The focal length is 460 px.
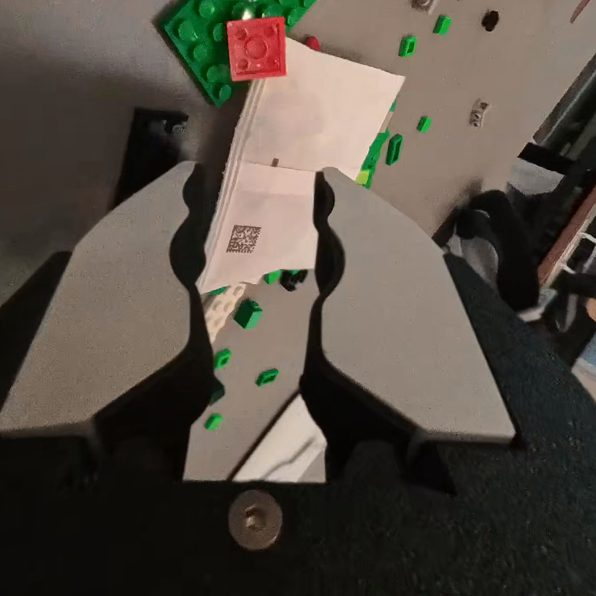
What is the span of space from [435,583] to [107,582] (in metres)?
0.032

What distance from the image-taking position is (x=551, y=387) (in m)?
0.075

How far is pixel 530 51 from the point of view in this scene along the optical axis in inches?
11.35

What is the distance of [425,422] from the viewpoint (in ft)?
0.228

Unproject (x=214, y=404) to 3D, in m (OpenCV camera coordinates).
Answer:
(-0.042, 0.048, 0.236)

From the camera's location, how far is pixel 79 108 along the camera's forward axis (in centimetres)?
9.4

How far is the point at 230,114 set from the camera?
5.06 inches

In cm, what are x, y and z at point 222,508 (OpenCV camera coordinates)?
(-0.9, 2.2, 5.6)

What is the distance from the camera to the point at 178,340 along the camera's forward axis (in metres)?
0.075

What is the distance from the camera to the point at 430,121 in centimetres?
23.6

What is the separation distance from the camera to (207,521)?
0.179 ft

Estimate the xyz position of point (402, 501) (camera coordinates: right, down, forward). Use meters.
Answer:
(0.011, 0.021, 0.058)

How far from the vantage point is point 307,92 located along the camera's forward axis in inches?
5.47
